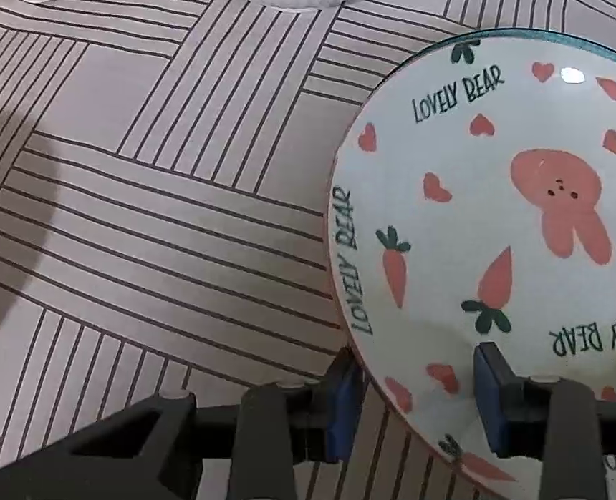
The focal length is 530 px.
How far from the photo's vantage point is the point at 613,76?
0.197 m

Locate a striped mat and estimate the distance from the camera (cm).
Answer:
[122,194], 23.1 cm

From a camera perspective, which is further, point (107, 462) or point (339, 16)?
point (339, 16)

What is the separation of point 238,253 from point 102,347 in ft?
0.227

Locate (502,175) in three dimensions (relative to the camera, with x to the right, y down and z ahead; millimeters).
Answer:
(77, -30, 202)

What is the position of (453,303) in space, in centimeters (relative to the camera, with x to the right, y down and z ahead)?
(4.9, 1.8, 17.6)

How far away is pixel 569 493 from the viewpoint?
0.060 m

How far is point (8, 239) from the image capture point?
0.731 ft

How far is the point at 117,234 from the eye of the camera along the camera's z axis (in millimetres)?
223

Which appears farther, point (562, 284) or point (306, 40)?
point (306, 40)

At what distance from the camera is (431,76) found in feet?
0.646

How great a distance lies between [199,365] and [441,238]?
10.4cm

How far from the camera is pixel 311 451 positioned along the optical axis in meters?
0.099

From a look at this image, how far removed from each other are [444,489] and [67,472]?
153 millimetres

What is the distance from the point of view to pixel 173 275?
21.7cm

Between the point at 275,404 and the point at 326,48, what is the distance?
8.42 inches

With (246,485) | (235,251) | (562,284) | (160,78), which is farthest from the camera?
(160,78)

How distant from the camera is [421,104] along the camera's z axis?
0.651 ft
